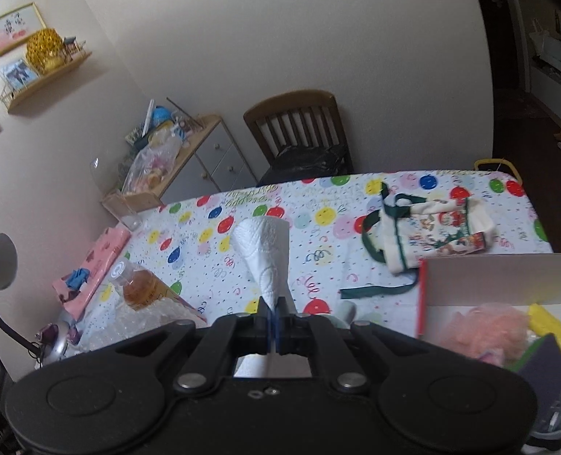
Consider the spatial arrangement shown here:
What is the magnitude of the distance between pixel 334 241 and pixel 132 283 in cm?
31.6

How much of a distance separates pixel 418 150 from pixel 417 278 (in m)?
0.961

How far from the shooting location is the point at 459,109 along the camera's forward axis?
0.876 meters

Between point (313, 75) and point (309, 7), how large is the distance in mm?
293

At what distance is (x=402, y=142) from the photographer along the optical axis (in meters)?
1.077

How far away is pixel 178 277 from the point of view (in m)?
0.536

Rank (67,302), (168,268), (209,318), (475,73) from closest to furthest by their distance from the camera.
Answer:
(209,318)
(168,268)
(67,302)
(475,73)

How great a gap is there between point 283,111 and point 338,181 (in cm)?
68.6

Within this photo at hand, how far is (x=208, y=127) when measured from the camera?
1128mm

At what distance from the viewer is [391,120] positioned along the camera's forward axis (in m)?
1.016

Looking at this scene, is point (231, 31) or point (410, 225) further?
point (231, 31)

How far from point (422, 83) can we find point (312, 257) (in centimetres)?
91.0

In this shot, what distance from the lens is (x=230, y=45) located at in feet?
3.010

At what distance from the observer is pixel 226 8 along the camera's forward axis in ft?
2.593

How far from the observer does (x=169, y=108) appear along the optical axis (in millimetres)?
1157

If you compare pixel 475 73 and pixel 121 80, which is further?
pixel 121 80

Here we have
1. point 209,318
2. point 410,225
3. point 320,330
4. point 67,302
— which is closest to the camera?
point 320,330

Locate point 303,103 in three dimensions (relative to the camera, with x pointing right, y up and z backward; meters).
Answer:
(0.093, 0.498, -1.005)

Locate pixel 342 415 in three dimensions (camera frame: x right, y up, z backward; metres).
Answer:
(0.013, -0.039, -0.046)

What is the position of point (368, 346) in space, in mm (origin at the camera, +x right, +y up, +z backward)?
(28, -38, -78)

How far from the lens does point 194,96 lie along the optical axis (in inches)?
44.00

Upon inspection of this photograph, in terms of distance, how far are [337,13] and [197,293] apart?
101.1 centimetres
